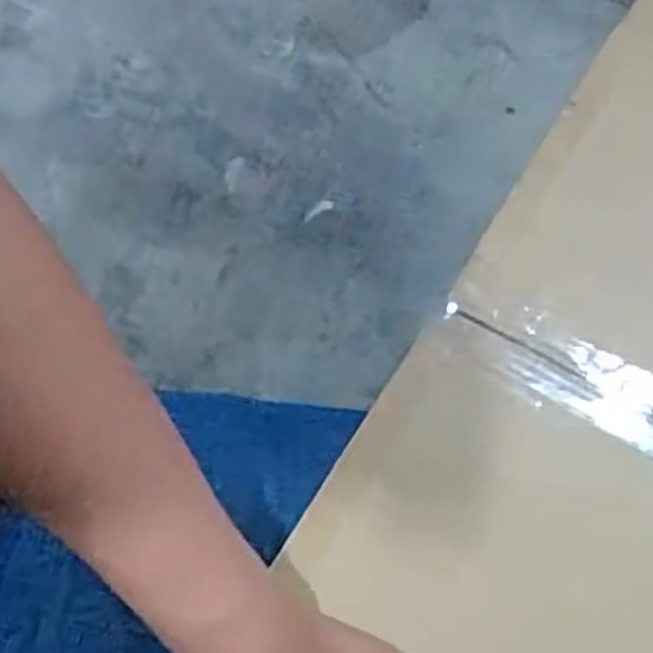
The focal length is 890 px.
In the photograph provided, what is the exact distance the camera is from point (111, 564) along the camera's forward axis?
1.227 ft

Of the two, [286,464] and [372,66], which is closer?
[286,464]

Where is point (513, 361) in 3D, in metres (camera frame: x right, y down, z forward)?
(0.112, 0.021, 0.529)

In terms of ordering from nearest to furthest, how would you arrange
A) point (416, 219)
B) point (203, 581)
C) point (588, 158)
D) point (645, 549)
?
point (203, 581), point (645, 549), point (588, 158), point (416, 219)

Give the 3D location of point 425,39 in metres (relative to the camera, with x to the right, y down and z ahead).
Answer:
(0.177, -0.503, 1.600)

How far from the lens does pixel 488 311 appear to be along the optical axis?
550 millimetres

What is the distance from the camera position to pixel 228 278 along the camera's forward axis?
4.533ft

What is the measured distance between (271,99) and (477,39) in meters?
0.388

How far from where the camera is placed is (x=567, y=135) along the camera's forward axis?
647mm

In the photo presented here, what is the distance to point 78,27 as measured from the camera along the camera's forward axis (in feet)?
5.128

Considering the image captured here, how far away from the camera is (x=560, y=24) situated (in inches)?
63.11

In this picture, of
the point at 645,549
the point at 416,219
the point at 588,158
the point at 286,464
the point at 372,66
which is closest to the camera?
the point at 645,549

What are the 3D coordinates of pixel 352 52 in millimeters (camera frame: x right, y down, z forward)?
(49, -490, 1642)

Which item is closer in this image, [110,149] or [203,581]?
[203,581]

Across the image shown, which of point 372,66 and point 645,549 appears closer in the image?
point 645,549

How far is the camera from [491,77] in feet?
5.136

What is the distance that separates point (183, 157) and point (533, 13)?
67.5 cm

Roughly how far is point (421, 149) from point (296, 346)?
412 mm

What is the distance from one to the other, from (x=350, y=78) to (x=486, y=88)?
23.7cm

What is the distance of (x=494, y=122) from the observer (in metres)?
1.546

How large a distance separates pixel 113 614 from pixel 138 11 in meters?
1.350

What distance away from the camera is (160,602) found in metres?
0.383

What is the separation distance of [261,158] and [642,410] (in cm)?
107.8
